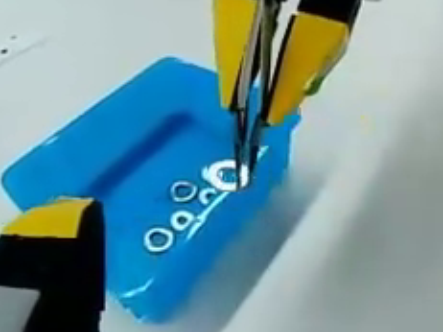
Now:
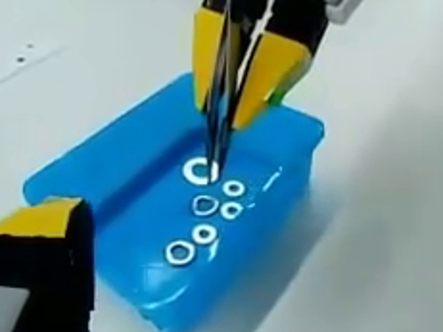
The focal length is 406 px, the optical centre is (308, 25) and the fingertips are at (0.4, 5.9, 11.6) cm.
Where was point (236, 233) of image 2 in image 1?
[215, 219]
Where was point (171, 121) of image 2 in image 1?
[151, 107]
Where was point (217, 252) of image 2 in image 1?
[194, 238]
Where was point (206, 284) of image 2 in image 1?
[183, 271]
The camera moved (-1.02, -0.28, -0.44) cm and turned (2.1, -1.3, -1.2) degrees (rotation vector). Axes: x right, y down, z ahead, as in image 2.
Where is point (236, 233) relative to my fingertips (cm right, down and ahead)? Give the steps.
In image 1: (215, 219)
Lens distortion: too large to triangulate
Depth by eye ≈ 18.7 cm
Right of the camera ≈ -3.7 cm
Down from the camera ≈ 10.7 cm
From the fingertips = (right, down, depth) − fingertips = (-3.7, 10.7, 18.7) − (0.4, 5.9, 11.6) = (-4.1, 4.8, 7.1) cm
Between the fingers? no
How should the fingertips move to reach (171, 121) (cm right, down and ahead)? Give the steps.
In image 1: (151, 107)
Lens distortion: too large to triangulate
Depth by eye ≈ 29.1 cm
Right of the camera ≈ -10.4 cm
Down from the camera ≈ 7.3 cm
From the fingertips = (right, down, depth) − fingertips = (-10.4, 7.3, 29.1) − (0.4, 5.9, 11.6) = (-10.8, 1.4, 17.5) cm
Between the fingers? no
